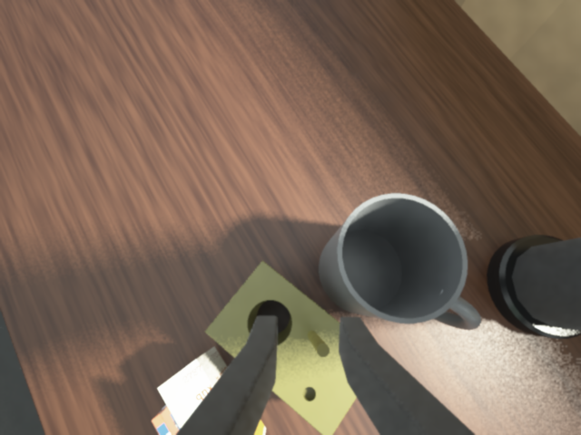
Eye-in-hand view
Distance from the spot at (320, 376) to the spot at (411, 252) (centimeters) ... 12.6
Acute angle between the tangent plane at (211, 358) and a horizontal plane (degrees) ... 90
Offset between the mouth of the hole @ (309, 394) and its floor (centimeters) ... 0.6
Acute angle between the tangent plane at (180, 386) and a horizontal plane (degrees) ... 0
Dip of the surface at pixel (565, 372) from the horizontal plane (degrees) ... 0
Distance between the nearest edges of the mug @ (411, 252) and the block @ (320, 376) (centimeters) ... 1.4
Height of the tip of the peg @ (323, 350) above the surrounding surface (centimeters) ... 5.7
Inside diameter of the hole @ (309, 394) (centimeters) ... 0.8
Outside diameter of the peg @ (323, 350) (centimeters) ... 0.6
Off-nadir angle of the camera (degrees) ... 15
